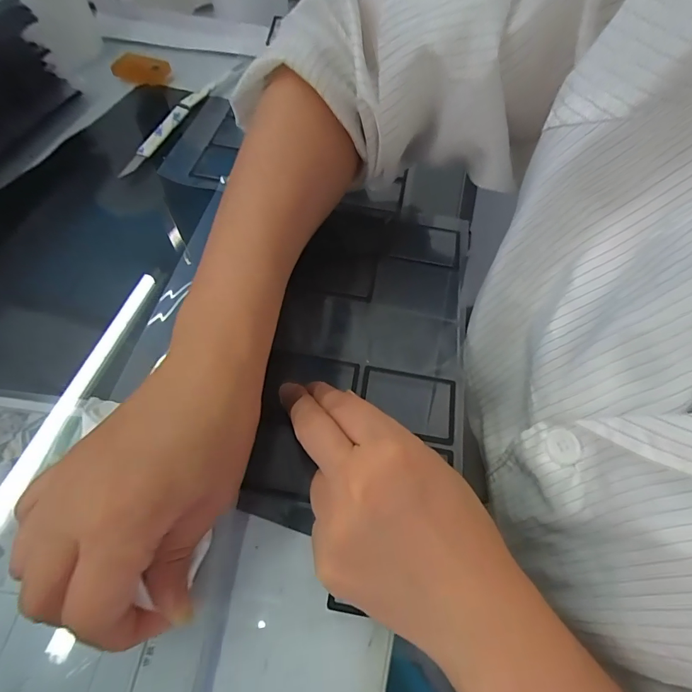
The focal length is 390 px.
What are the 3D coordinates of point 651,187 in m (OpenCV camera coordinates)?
(0.125, -0.065, 0.160)

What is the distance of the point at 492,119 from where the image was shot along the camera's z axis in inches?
7.72

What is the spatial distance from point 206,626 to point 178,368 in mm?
127

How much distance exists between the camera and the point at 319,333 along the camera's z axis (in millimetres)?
270

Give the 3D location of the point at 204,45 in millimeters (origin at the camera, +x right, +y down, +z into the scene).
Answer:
(-175, -370, 483)

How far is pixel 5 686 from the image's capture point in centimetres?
17.6

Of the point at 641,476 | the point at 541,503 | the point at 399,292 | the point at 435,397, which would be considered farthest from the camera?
the point at 399,292

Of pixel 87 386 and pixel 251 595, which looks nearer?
pixel 251 595

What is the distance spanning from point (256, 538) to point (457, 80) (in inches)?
9.99

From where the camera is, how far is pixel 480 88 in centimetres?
18.4

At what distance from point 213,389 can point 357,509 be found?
0.087 m

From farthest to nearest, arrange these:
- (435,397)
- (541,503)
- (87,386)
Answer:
(87,386), (435,397), (541,503)

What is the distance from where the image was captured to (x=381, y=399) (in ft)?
0.866

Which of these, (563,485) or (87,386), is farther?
(87,386)

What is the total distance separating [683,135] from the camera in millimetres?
148

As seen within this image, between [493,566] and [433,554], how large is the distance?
0.096 feet

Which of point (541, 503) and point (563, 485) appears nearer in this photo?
point (563, 485)

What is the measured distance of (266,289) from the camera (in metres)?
0.221

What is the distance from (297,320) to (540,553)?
0.688 feet

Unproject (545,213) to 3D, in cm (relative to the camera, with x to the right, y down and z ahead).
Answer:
(9.7, -6.5, 19.1)

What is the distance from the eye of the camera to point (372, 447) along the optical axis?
0.564ft

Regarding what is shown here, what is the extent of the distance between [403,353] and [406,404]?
0.114 feet

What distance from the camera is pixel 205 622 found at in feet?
0.632
